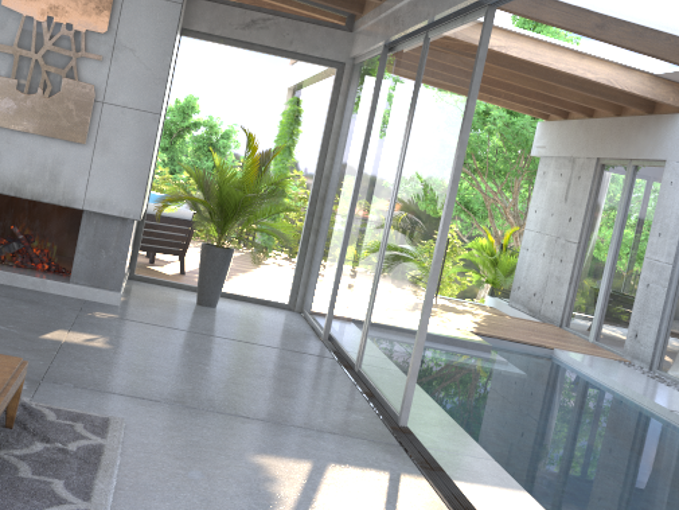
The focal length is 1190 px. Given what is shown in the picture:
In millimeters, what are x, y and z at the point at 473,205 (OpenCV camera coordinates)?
(4262, -1585, 38199)

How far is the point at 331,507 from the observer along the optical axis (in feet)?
18.0

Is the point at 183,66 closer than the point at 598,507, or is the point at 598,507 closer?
the point at 598,507

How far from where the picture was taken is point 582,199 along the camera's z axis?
17323mm

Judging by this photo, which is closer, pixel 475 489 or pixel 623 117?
pixel 475 489

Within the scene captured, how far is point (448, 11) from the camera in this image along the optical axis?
8.13 meters

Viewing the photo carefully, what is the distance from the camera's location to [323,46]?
12489 millimetres

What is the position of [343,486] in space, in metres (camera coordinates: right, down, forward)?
(0.02, 1.14, 5.91)

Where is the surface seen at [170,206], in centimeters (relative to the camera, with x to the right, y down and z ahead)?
(-178, -51, 1248)

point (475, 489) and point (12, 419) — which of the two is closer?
point (12, 419)

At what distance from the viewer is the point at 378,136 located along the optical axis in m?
10.6

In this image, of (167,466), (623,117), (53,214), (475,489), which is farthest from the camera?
(623,117)

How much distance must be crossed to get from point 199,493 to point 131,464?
408 mm

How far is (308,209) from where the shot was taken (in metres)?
12.7

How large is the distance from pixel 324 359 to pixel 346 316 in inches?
29.9

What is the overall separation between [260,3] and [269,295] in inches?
121

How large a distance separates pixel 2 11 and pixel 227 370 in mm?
3911

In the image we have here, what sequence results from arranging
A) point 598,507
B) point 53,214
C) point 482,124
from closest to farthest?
point 598,507 → point 53,214 → point 482,124

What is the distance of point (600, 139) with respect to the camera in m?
17.1

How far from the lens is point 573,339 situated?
15.8 metres

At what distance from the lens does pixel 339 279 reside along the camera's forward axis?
35.7 feet

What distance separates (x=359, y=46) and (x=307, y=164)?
4.74 ft

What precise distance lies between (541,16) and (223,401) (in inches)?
231
